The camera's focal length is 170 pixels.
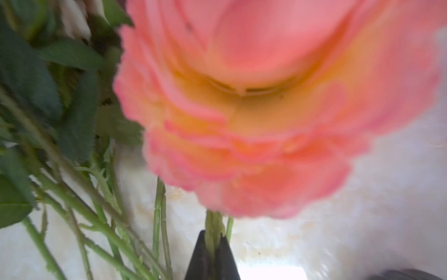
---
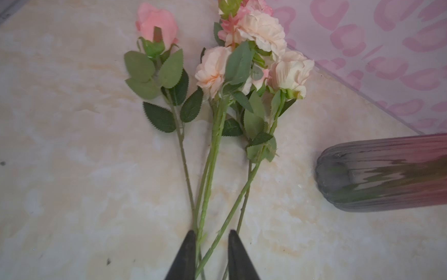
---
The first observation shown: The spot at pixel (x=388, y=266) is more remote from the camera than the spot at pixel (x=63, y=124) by 6.5 centimetres.
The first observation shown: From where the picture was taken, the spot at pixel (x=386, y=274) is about 16.2 centimetres away.
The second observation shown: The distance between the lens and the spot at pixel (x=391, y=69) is 39.6 centimetres.
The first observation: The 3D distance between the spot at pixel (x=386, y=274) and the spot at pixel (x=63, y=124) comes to 28.2 centimetres.
